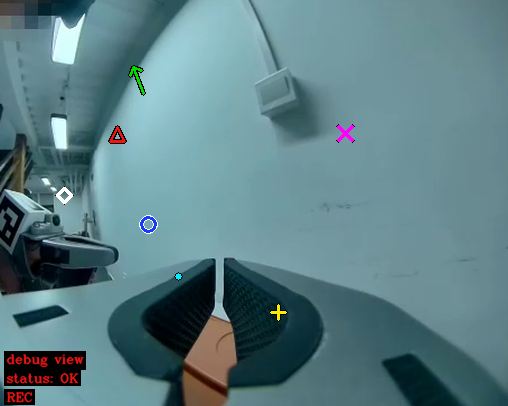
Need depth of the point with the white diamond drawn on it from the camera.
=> 2578 millimeters
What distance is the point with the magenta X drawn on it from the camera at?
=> 309 millimeters
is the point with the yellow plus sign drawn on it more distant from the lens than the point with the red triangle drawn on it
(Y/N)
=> N
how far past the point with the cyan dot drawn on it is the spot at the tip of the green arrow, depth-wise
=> 777 millimeters
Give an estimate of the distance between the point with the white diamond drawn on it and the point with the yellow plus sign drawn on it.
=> 5229 millimeters
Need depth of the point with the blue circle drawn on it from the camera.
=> 853 millimeters
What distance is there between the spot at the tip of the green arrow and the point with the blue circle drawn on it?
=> 1251 millimeters
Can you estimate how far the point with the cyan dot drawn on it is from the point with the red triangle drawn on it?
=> 1660 millimeters
